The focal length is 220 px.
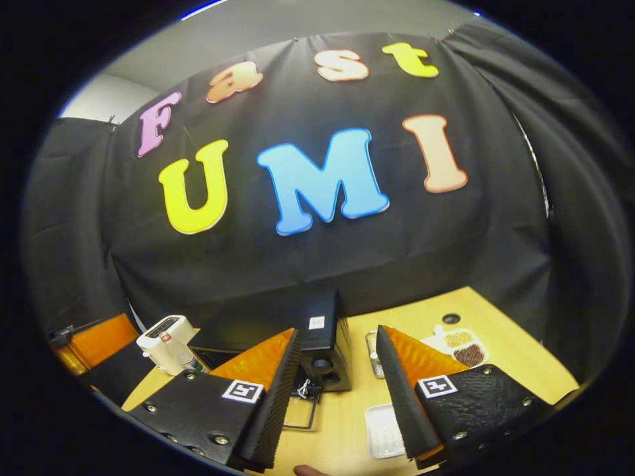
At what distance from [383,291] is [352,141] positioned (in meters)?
0.520

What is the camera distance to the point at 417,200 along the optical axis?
0.560 metres

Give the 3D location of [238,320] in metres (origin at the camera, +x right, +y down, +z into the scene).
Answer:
(-0.187, 0.214, 0.434)

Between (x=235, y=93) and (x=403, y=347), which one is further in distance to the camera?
(x=235, y=93)

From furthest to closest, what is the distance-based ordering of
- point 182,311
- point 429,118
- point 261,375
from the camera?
point 182,311 → point 429,118 → point 261,375

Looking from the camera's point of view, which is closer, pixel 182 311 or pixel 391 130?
pixel 391 130

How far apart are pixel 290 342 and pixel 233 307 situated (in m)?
0.463

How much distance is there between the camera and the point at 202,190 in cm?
60.0

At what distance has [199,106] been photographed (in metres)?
0.550

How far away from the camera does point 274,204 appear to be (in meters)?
0.600

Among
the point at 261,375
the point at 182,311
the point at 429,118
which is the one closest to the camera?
the point at 261,375

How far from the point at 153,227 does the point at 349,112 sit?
81.1 cm

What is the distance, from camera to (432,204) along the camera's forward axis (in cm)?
55.4

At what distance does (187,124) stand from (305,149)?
0.488 m

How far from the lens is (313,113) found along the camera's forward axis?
543 millimetres

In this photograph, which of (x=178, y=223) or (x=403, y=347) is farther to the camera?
(x=178, y=223)

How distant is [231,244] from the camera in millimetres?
628

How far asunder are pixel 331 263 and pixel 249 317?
0.292 m

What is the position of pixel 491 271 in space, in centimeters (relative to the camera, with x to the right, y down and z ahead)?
(58.5, 12.5, 52.7)

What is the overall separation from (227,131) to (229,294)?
0.613 m

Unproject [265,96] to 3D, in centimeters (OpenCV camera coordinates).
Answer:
(-18.2, -53.1, 53.9)

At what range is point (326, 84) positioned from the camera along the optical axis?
1.710 ft

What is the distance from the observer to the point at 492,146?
46.4cm
